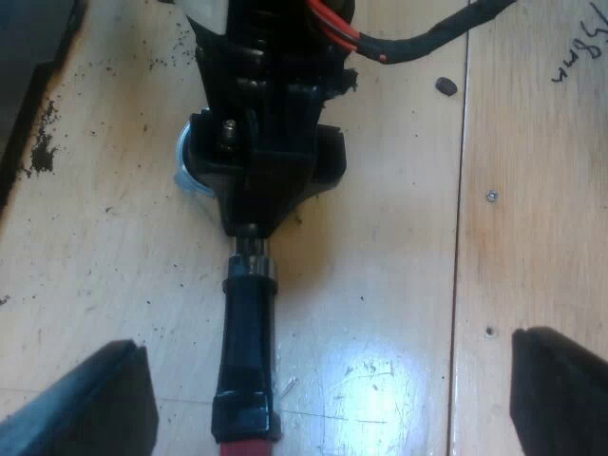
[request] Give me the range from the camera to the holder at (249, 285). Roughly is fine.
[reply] Close to 262 mm.
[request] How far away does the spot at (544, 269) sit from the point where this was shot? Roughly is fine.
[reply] The camera is 282 mm from the spot at (544, 269).
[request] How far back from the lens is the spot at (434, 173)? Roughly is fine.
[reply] Somewhere near 306 mm.
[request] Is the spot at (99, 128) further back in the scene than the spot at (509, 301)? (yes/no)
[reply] yes
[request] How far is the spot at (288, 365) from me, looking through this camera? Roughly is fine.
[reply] Roughly 271 mm from the viewpoint.
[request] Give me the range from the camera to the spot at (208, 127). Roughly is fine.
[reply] Estimated at 203 mm.
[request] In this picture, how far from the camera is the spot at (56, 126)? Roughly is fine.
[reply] The depth is 328 mm.
